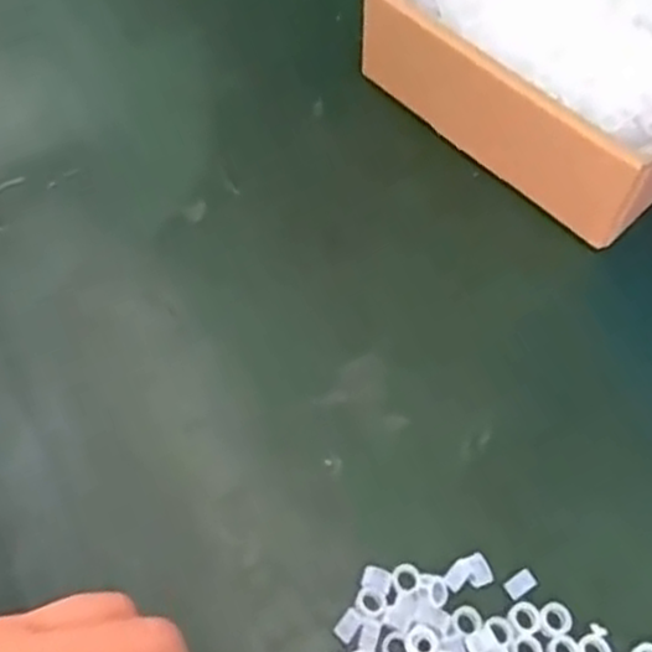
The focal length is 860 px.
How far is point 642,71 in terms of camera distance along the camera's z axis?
33.1 cm

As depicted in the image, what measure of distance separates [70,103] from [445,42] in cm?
16.9

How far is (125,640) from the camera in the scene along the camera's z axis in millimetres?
209

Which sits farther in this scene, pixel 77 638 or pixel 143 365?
pixel 143 365

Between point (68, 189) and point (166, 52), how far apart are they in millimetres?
98

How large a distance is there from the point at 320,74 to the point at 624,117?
0.135 meters

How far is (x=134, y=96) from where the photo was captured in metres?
0.377

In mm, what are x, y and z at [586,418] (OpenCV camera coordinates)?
(87, 29, 311)

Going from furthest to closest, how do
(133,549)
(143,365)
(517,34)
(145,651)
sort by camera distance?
(517,34) > (143,365) > (133,549) > (145,651)

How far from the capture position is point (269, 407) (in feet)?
0.999

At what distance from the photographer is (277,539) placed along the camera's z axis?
28.6 cm

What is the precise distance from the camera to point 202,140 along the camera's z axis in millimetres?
361

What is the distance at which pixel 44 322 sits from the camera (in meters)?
0.314

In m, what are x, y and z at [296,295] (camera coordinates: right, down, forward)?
(-0.012, -0.012, 0.329)

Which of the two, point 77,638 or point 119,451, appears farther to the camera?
point 119,451

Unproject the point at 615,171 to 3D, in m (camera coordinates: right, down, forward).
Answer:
(0.098, -0.054, 0.300)

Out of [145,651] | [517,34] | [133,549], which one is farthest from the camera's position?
[517,34]

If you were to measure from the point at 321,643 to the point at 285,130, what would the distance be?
0.660 feet

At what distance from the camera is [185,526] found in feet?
0.933

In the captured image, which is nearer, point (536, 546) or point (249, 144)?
point (536, 546)

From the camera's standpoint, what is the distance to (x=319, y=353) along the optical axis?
1.034 feet

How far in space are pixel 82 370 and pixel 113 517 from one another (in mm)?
54

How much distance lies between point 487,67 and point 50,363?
0.193 m
